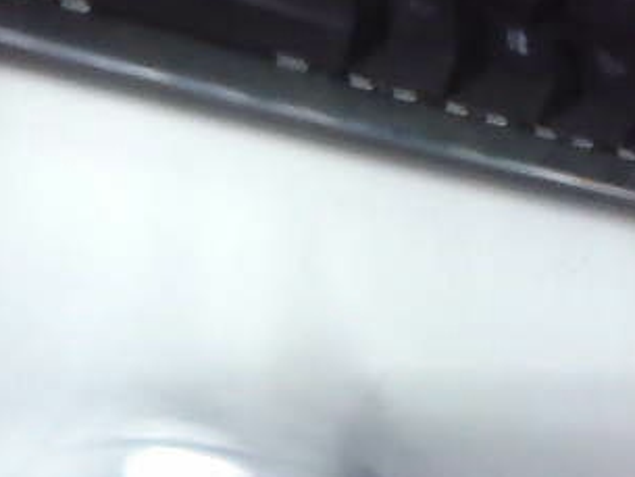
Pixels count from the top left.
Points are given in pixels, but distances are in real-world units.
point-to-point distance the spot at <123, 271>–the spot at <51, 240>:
1.6cm
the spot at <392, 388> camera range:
21.1cm
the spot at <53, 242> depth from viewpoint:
18.2cm
